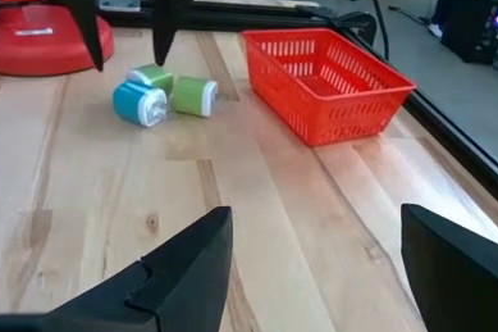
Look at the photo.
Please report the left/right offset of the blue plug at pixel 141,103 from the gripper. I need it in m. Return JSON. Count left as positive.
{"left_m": 0.131}
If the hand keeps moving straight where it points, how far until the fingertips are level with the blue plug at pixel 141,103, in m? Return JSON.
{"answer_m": 0.244}
